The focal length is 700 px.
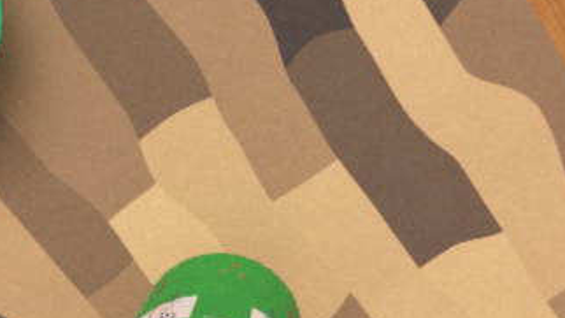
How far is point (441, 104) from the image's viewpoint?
304 mm

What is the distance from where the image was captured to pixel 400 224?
31.5 cm

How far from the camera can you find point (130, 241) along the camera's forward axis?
32.0 cm

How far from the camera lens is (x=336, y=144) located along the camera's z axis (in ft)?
1.014

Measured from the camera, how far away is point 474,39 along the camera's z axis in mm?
299

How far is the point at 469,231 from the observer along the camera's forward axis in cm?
31.5

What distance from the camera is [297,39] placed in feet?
0.987

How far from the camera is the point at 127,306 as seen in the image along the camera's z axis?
0.327 meters
